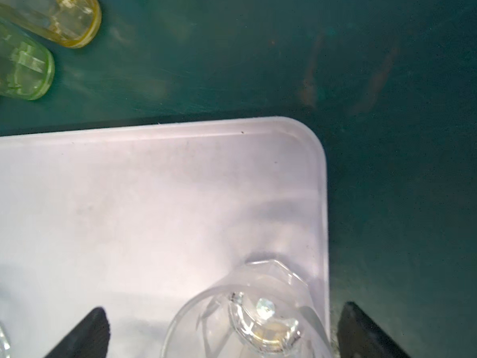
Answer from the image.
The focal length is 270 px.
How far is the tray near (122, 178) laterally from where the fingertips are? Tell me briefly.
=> 0.085 meters left.
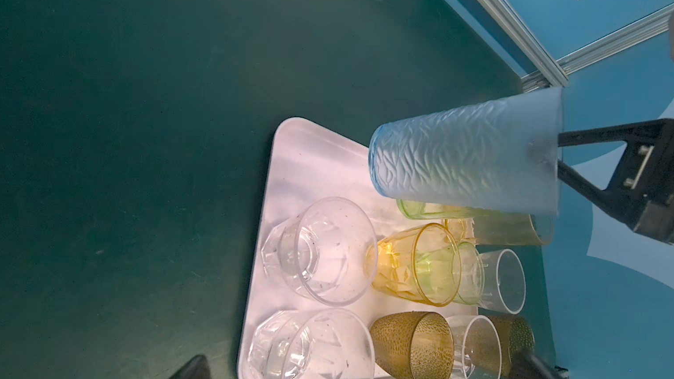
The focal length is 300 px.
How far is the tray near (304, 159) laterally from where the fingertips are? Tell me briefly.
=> 0.058 meters left.
